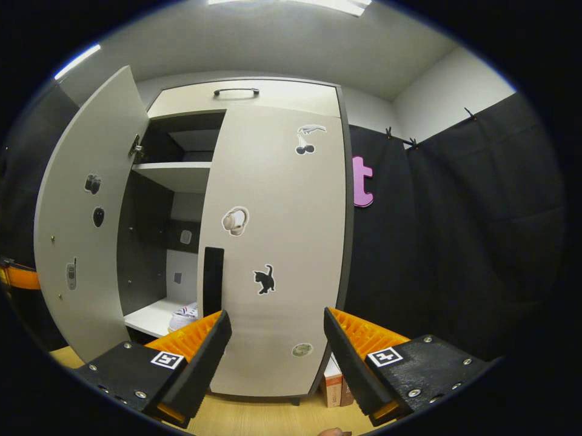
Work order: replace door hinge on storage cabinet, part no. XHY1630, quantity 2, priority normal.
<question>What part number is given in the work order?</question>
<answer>XHY1630</answer>
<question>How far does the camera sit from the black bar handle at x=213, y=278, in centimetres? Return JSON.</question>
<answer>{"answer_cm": 21}</answer>
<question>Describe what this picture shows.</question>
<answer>A wide-angle view shows a pale cabinet decorated with stickers, with its left door open onto shelves, black curtains around it and two black and orange gripper fingers in front.</answer>
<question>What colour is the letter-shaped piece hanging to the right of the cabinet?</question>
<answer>The letter-shaped piece is pink.</answer>
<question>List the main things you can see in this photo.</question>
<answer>Cabinet, open door, shelves, stickers, black curtains, pink letter, gripper fingers, ceiling light</answer>
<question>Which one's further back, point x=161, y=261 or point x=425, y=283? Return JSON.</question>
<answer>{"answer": "point x=425, y=283"}</answer>
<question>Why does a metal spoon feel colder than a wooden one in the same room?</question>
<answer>Metal conducts heat away from your hand faster than wood does.</answer>
